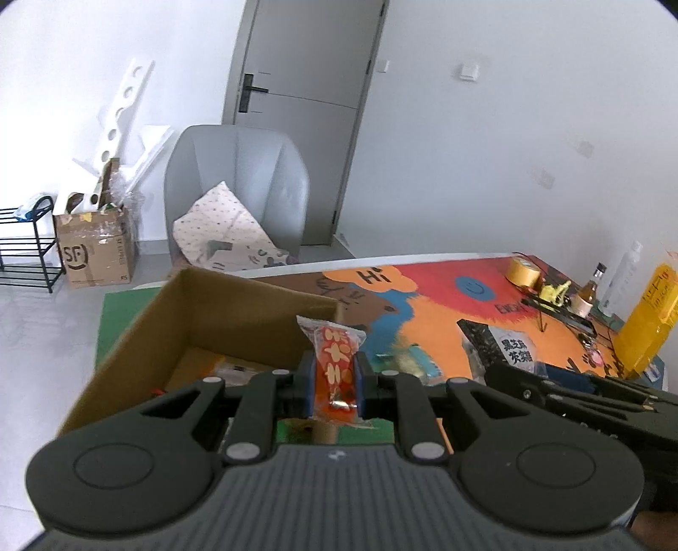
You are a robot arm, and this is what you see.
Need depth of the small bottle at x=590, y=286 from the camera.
22.0 inches.

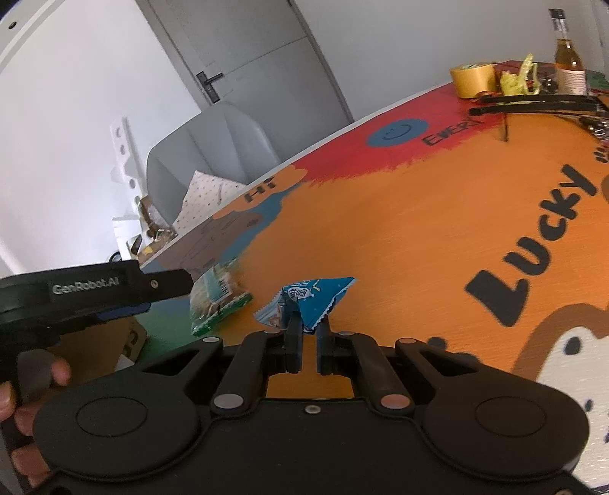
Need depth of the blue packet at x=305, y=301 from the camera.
4.8 inches.

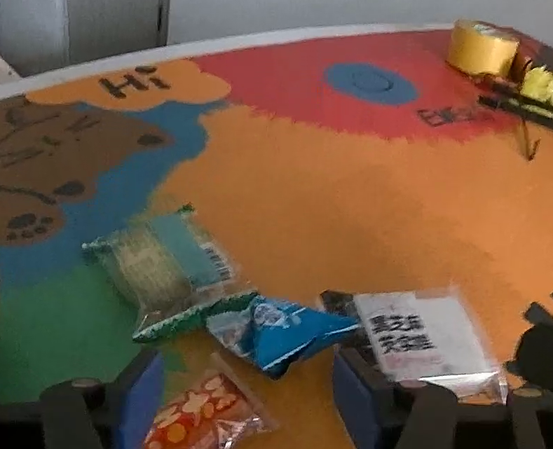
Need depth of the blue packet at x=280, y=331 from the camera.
7.7 inches.

